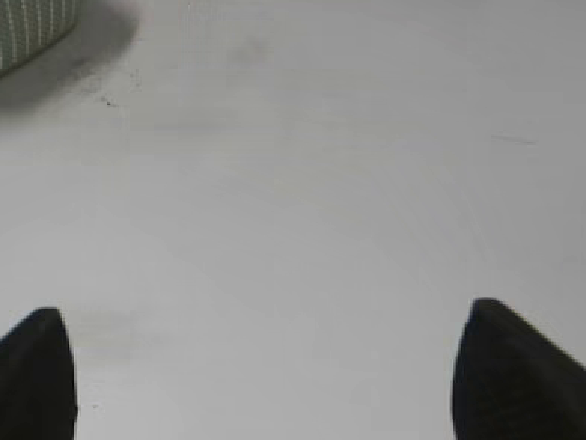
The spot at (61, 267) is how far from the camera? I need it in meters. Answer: 0.354 meters or so.
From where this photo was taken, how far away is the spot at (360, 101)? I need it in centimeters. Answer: The depth is 44.7 centimeters.
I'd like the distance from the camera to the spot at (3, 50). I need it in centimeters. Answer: It's 41.2 centimeters away.
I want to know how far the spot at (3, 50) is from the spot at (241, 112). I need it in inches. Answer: The distance is about 5.4 inches.
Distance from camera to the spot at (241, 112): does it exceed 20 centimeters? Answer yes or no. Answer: yes
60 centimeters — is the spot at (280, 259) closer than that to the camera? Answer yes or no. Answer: yes
